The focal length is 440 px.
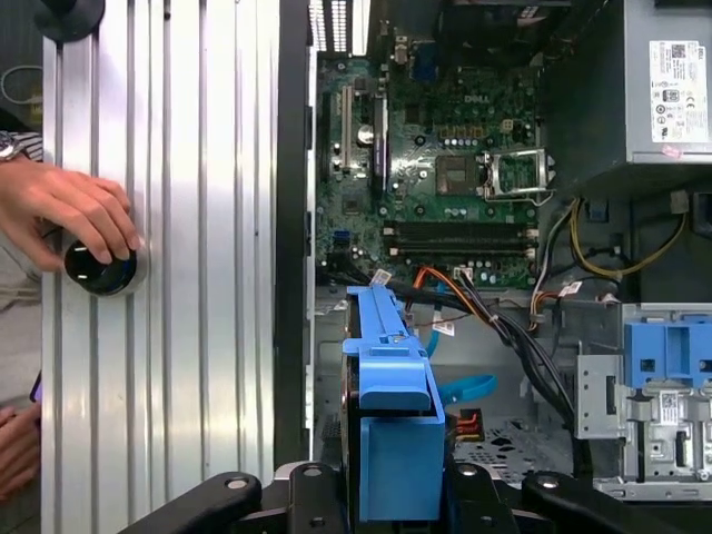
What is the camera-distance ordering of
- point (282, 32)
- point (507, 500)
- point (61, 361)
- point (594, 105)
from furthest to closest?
1. point (61, 361)
2. point (594, 105)
3. point (282, 32)
4. point (507, 500)

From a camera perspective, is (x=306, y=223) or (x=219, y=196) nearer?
(x=306, y=223)

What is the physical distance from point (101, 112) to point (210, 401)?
1.125 ft

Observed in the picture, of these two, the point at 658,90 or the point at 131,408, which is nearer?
the point at 658,90

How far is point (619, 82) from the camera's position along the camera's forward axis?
1.107ft

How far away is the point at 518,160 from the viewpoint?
0.468 meters

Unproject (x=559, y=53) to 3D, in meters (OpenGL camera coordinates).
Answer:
(0.197, 0.209, -0.418)

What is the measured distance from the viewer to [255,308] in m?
0.483

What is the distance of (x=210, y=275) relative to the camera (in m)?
0.483

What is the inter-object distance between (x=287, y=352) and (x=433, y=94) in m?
0.326

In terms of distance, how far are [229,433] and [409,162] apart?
350 mm

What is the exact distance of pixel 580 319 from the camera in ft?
1.238

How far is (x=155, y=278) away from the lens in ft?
1.583

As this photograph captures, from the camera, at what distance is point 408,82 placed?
47.3 centimetres

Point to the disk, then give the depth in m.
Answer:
(389, 391), 0.107 m

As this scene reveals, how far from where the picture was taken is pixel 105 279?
1.434ft

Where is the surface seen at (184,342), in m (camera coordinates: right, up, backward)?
(-0.184, -0.076, -0.480)

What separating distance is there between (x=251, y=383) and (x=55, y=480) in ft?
0.778

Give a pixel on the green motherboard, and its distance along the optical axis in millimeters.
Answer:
(445, 168), 468 millimeters

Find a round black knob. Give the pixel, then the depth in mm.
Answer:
[101, 269], 432 mm
